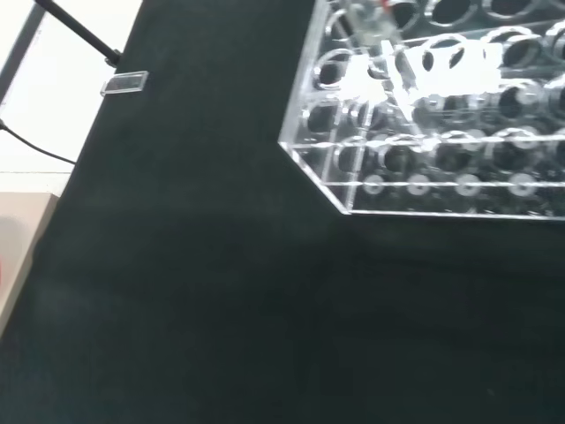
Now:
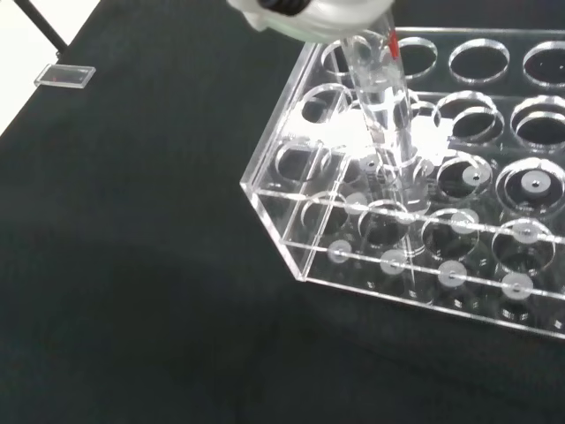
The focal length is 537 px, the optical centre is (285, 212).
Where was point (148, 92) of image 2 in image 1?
[195, 82]
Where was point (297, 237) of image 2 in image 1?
[335, 177]
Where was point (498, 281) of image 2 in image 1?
[507, 182]
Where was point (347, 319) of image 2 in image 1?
[387, 236]
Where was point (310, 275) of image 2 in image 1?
[354, 208]
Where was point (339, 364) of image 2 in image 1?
[386, 272]
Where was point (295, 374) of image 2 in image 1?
[352, 285]
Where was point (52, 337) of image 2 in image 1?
[161, 292]
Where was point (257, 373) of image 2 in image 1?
[322, 290]
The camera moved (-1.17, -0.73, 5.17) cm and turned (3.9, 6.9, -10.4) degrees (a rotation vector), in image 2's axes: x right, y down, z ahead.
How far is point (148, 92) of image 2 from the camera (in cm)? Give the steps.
In image 1: (195, 82)
Lens distortion: small
Without the rotation = (195, 82) rotated by (-3.9, -6.9, 10.4) degrees = (151, 97)
Shift in y = 97 - 92 = 5 px, too small to triangulate
Depth ~ 34.3 cm
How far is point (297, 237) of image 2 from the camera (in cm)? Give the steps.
In image 1: (335, 177)
Lens distortion: small
Without the rotation = (335, 177) rotated by (-3.9, -6.9, 10.4) degrees = (273, 217)
Shift in x = 273 - 297 = -24 px
Pixels from centre = 273 - 285 = -12 px
Depth = (focal length * move right - pixels from centre * move ahead) / shift = (537 * (-1.17) - (-12) * 5.17) / (-24) = (-628.29 - (-62.04)) / (-24) = -566.25 / (-24) = 23.6 cm
